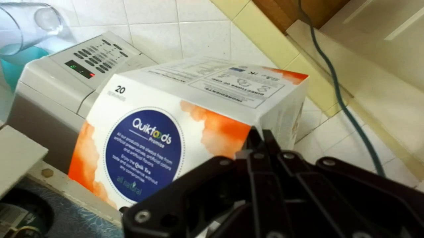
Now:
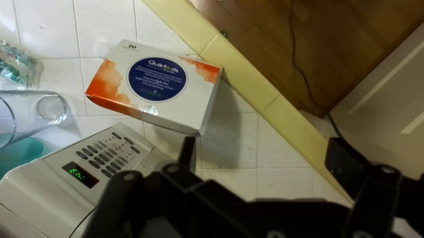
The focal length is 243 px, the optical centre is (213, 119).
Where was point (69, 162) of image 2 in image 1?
[69, 60]
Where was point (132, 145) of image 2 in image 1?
[120, 50]
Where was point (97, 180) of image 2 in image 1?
[93, 74]
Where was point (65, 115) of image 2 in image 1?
[60, 26]
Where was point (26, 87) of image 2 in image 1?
[21, 0]
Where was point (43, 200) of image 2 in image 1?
[56, 83]
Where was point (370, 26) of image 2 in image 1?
out of view
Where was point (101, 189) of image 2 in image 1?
[96, 80]
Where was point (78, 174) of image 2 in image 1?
[77, 69]
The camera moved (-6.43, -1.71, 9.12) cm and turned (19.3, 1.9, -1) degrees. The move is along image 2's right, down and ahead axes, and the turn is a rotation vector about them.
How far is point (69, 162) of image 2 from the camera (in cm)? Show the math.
In image 1: (69, 60)
Lens distortion: small
Without the rotation = (69, 60) rotated by (-19.3, -1.9, 1) degrees = (62, 140)
Disparity in y = 140 - 162 = -22 px
Pixels from centre = 140 - 119 = 21 px
Depth = (focal length * move down - pixels from centre * move ahead) / disparity = (243 * (-1.71) - 21 * 9.12) / (-22) = (-415.53 - 191.52) / (-22) = -607.05 / (-22) = 27.6 cm
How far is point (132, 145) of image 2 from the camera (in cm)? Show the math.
In image 1: (120, 50)
Lens distortion: small
Without the rotation = (120, 50) rotated by (-19.3, -1.9, 1) degrees = (115, 132)
Disparity in x = 115 - 132 = -17 px
Pixels from centre = 115 - 213 = -98 px
Depth = (focal length * move right - pixels from centre * move ahead) / disparity = (243 * (-6.43) - (-98) * 9.12) / (-17) = (-1562.49 - (-893.76)) / (-17) = -668.73 / (-17) = 39.3 cm
